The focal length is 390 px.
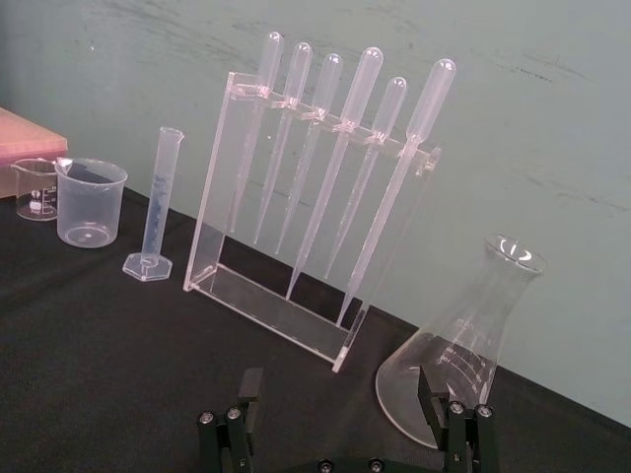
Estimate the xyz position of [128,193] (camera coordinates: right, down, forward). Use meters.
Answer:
(-0.233, -0.060, 0.472)

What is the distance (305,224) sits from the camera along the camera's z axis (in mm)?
657

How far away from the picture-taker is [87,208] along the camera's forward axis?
33.4cm

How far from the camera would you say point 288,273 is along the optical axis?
425mm

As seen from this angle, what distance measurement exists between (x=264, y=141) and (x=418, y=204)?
0.290 meters

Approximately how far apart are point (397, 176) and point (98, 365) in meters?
0.237

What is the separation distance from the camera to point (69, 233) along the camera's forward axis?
346mm

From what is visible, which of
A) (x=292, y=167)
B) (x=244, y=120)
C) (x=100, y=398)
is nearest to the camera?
(x=100, y=398)

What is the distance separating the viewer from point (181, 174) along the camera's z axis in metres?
0.773

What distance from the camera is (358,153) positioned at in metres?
0.595

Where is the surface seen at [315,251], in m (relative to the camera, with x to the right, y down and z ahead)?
(-0.006, 0.015, 0.668)

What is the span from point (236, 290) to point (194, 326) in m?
0.059

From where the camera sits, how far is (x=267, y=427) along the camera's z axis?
0.257 metres

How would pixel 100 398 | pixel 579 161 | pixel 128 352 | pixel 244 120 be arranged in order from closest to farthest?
pixel 100 398
pixel 128 352
pixel 244 120
pixel 579 161

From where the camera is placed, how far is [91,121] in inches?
31.87

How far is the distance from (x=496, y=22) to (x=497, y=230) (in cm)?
29.1

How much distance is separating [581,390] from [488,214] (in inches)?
13.13

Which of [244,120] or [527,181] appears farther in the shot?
[527,181]

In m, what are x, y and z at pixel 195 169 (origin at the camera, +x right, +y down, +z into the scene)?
(-0.242, -0.143, 0.758)

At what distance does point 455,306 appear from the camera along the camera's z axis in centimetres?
27.5

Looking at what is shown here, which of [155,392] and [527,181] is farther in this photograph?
[527,181]

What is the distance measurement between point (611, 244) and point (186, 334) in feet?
1.908

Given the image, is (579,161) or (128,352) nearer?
(128,352)
